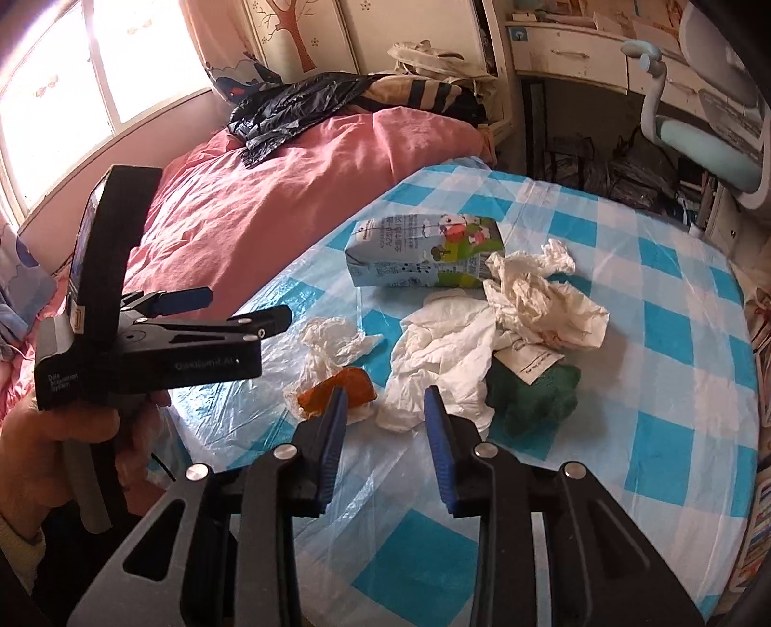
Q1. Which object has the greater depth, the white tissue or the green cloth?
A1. white tissue

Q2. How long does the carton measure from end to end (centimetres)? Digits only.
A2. 11.6

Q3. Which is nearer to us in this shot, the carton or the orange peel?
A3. orange peel

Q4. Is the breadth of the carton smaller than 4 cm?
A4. No

